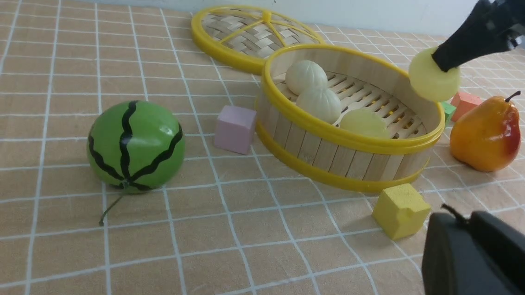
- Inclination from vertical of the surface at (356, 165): 1°
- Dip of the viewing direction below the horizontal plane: 36°
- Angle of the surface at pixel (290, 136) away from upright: 1°
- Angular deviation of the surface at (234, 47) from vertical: 78°
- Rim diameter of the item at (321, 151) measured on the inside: 208 mm
